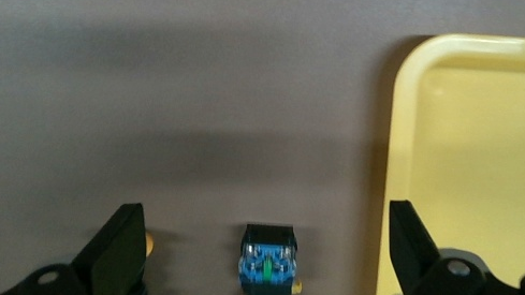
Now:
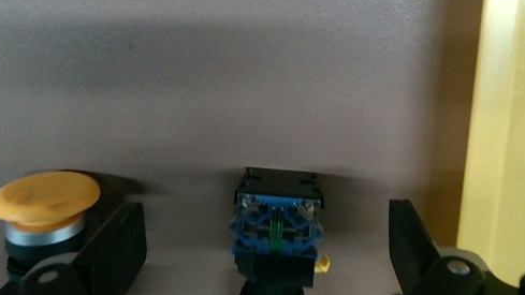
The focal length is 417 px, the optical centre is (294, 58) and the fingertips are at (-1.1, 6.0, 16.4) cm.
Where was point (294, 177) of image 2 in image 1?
[278, 231]
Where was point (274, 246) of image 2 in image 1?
[266, 277]
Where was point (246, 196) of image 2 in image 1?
[248, 244]
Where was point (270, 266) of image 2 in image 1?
[263, 290]
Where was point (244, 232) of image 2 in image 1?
[247, 268]
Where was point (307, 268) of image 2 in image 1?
[286, 292]
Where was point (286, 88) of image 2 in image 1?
[271, 173]
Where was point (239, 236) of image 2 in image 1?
[244, 271]
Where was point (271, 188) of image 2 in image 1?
[264, 239]
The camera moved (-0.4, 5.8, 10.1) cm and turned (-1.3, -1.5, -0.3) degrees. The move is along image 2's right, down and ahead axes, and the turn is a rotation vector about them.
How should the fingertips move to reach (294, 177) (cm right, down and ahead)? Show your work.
In image 1: (278, 231)
Lens distortion: small
Corrected for the turn = (278, 231) rotated by (1.3, 1.5, 0.3) degrees = (288, 220)
Parallax in y = 220 - 177 = 43 px
Pixels from centre = 220 - 58 = 162 px
Depth = (focal length * move down - pixels from centre * move ahead) / parallax = (417 * 5.8 - 162 * 10.1) / 43 = (2418.6 - 1636.2) / 43 = 782.4 / 43 = 18.2 cm
Right of the camera = (x - centre x) * depth / focal length = (294 - 294) * 18.2 / 417 = 0.0 cm
Down from the camera = (y - centre y) * depth / focal length = (177 - 58) * 18.2 / 417 = 5.2 cm
From the fingertips = (right, down, depth) - fingertips = (0.0, 5.2, 18.2) - (-1.1, 6.0, 16.4) = (1.1, -0.8, 1.8) cm
Between the fingers? no
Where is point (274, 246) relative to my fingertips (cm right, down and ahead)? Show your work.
In image 1: (266, 277)
Lens distortion: small, but the point shifts too little to triangulate reliably
Depth by eye: about 16.0 cm
Right of the camera = (x - centre x) * depth / focal length = (274 - 294) * 16.0 / 417 = -0.8 cm
Down from the camera = (y - centre y) * depth / focal length = (246 - 58) * 16.0 / 417 = 7.2 cm
From the fingertips = (right, down, depth) - fingertips = (-0.8, 7.2, 16.0) - (-1.1, 6.0, 16.4) = (0.3, 1.2, -0.4) cm
Between the fingers? maybe
